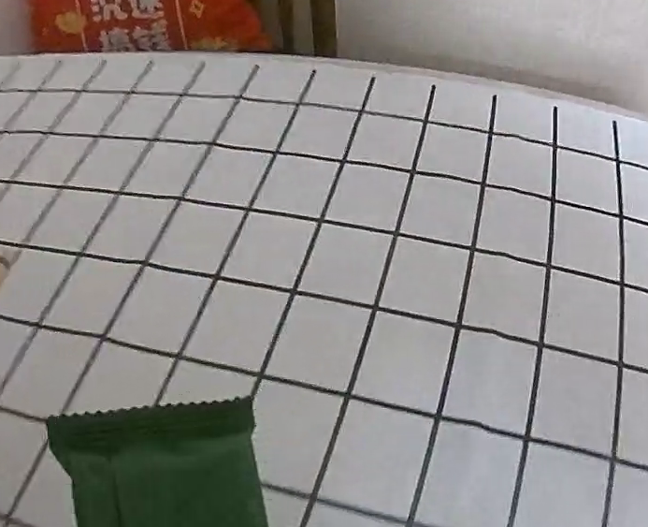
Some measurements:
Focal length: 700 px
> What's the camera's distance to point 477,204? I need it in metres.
0.355
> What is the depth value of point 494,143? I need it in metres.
0.388
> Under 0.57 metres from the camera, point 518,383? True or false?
true
